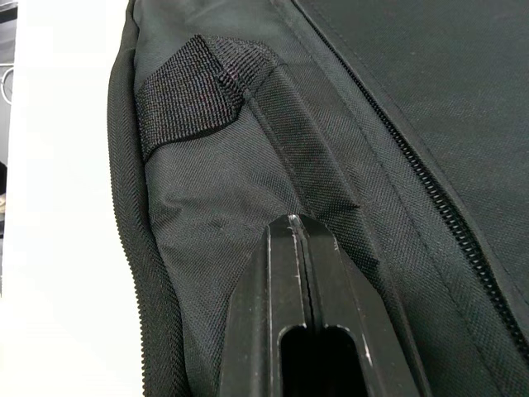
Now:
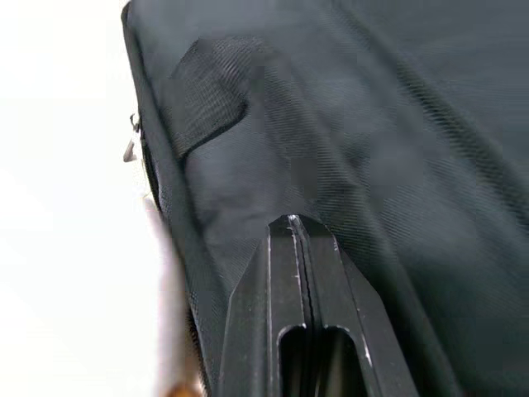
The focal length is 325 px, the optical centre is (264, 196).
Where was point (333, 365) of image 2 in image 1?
on the gripper
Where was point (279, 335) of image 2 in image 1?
on the gripper
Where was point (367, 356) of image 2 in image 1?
on the gripper
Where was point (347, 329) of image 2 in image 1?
on the gripper
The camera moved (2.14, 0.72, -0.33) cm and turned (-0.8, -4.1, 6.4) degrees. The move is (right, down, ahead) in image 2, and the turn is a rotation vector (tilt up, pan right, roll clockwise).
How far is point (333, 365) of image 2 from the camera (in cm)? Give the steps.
Same point in image 1: it moves with the camera, so can't triangulate
Depth ≈ 6.1 cm
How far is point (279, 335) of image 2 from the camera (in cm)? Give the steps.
Same point in image 1: it moves with the camera, so can't triangulate
Depth ≈ 5.7 cm
